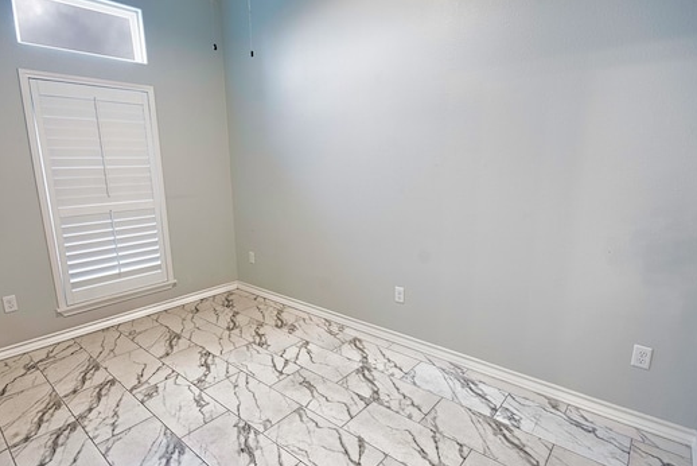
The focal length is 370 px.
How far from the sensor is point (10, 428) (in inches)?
72.1

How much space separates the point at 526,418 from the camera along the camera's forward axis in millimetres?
1984

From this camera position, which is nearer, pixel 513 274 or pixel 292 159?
pixel 513 274

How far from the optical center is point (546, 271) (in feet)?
6.95

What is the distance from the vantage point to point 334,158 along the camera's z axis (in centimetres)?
292

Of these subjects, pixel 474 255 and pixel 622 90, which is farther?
pixel 474 255

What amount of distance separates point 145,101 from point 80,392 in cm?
224

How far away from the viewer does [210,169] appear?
141 inches

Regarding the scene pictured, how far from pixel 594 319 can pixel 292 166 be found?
241 centimetres

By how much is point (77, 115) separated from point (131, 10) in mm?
980

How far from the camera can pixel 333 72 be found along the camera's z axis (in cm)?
281

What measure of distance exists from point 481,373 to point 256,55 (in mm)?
3126

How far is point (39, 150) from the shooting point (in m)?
2.54

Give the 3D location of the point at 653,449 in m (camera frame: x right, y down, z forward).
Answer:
(1.45, 1.03, 1.78)

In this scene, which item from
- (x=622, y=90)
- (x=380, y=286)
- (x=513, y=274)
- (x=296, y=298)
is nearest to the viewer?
(x=622, y=90)

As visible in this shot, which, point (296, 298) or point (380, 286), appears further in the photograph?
point (296, 298)

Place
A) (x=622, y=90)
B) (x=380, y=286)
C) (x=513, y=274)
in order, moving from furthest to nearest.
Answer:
(x=380, y=286)
(x=513, y=274)
(x=622, y=90)

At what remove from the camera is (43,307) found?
2.69 m

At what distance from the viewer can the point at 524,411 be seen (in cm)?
204

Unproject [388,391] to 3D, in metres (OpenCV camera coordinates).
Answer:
(0.24, 0.95, 2.20)

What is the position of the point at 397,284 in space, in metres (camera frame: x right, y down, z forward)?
(0.36, 0.39, 2.74)

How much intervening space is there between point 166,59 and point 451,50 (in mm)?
2386

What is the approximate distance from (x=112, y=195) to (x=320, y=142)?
5.71 feet
